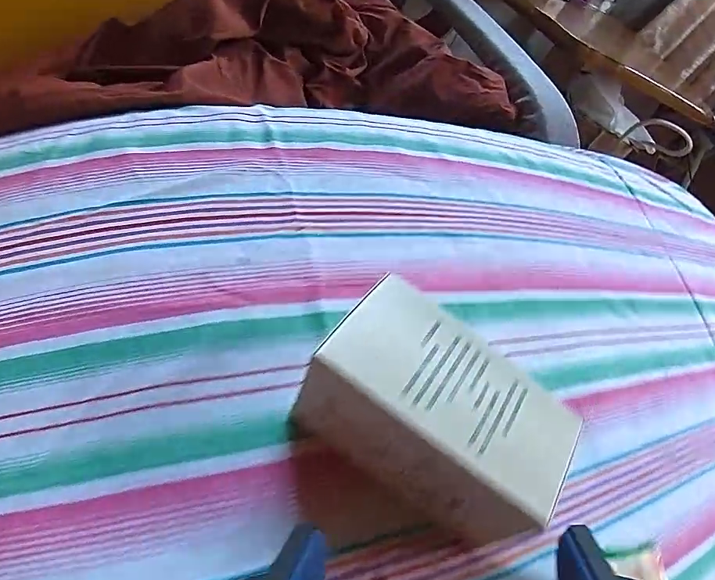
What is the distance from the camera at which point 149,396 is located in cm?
17.3

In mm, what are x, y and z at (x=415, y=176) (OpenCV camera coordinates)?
(35, -74, 302)

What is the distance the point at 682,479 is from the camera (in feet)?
0.737

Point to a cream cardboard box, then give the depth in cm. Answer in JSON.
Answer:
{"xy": [443, 406], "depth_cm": 15.0}

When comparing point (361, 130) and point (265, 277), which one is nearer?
point (265, 277)

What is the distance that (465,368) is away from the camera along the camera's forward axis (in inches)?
6.38

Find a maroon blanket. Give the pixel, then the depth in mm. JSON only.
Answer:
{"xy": [264, 47], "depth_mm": 408}

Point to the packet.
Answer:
(639, 563)

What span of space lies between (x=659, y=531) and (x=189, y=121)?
364 mm

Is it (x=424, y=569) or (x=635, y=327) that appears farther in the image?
(x=635, y=327)

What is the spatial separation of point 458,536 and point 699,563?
16.7 centimetres

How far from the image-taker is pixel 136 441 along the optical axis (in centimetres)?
16.2

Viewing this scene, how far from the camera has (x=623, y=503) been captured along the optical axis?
0.204 m

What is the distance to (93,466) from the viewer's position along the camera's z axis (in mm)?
151

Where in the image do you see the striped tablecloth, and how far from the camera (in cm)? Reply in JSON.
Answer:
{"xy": [60, 406], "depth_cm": 16.0}

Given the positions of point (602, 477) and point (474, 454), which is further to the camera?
point (602, 477)

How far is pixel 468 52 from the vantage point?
572 mm

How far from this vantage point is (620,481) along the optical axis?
211mm

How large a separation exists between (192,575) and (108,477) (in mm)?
47

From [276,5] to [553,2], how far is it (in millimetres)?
688

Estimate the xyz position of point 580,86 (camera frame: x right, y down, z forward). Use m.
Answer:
(0.418, -0.437, 0.840)
